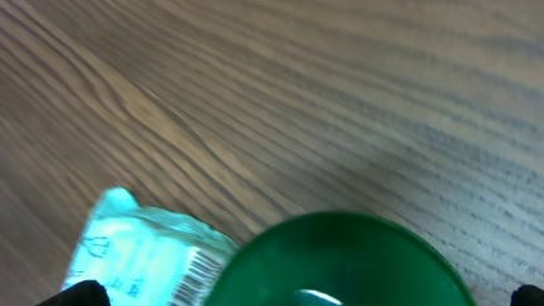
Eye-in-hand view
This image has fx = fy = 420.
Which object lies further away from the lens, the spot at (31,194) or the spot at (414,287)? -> That's the spot at (31,194).
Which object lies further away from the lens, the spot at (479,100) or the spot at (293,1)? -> That's the spot at (293,1).
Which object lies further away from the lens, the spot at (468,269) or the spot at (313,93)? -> That's the spot at (313,93).
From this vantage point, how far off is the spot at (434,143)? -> Looks like 17 cm.
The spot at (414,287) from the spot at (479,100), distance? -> approx 12 cm
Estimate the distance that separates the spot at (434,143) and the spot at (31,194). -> About 20 cm, straight-line.
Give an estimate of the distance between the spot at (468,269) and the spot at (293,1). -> About 15 cm apart.
